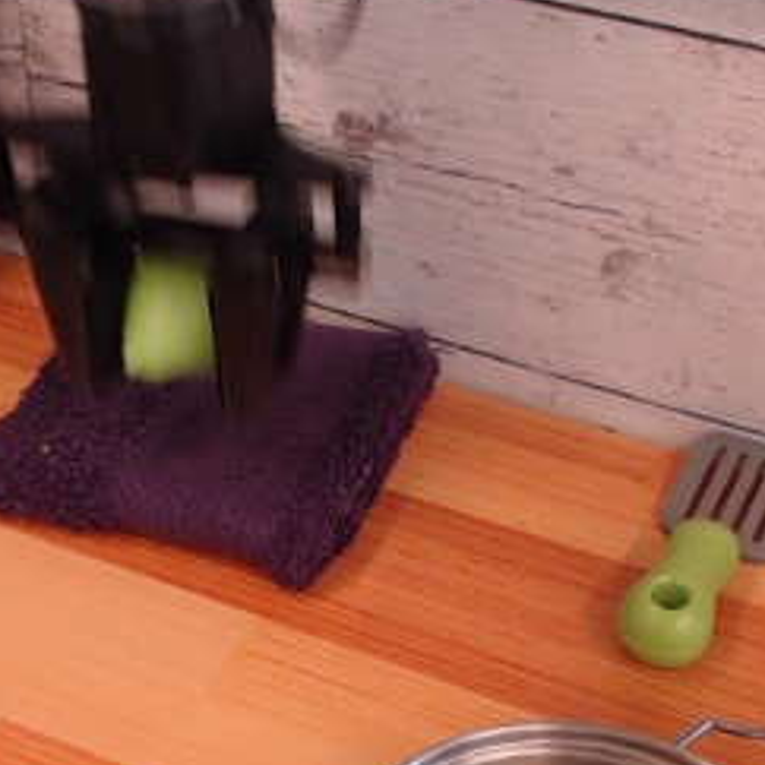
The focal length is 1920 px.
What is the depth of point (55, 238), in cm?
46.8
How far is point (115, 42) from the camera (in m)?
0.43
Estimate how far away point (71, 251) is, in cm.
46.9
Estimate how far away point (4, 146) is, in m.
0.47
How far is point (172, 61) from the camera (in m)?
0.43
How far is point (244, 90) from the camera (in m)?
0.46
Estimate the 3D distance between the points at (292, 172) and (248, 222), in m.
0.02
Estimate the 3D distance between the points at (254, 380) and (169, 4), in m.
0.10
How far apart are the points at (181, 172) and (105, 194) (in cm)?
3.9
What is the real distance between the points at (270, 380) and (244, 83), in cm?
7.0
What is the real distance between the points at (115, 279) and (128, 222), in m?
0.03
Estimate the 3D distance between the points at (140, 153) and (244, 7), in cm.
4.1
